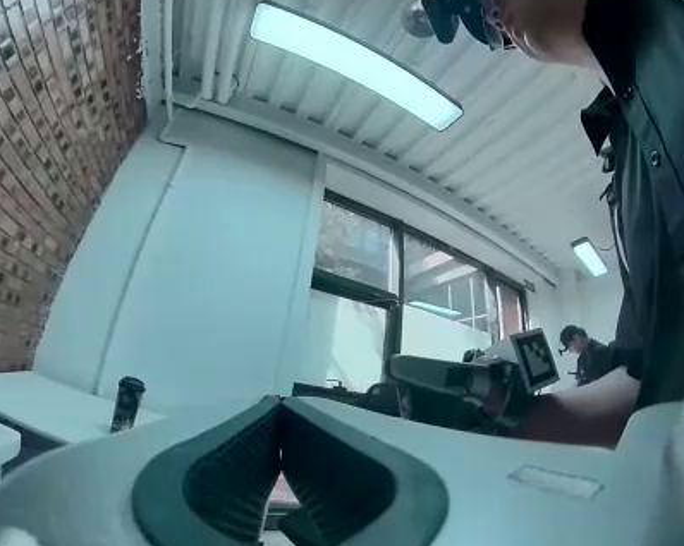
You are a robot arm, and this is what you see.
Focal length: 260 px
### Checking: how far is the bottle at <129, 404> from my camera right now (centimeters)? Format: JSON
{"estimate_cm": 56}

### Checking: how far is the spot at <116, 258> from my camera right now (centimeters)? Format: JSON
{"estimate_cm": 104}

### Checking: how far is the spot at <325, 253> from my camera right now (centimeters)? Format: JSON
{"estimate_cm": 213}

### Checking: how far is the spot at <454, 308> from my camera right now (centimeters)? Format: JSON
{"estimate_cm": 283}

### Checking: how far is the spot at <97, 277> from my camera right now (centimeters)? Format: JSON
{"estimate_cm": 96}

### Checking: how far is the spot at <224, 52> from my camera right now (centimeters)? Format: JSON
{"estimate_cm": 115}

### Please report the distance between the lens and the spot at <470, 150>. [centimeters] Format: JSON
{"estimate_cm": 214}

